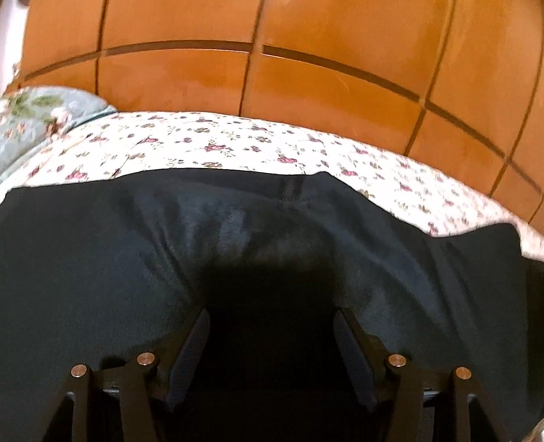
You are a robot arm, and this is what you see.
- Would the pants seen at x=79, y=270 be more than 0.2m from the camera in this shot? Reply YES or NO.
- NO
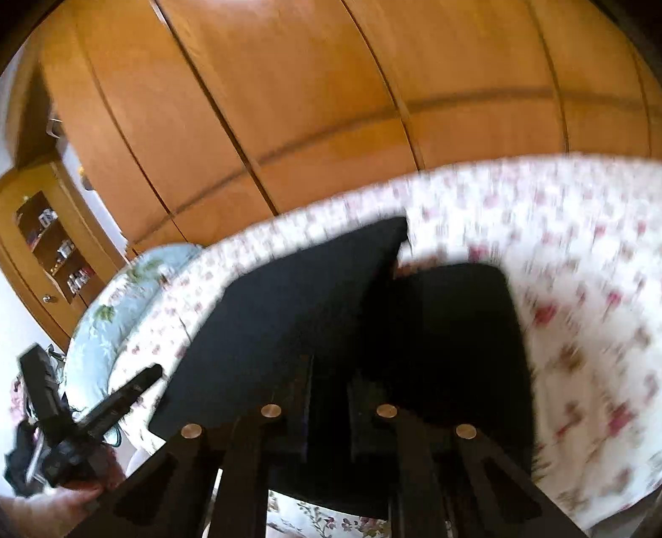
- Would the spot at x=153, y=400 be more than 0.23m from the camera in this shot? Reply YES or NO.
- YES
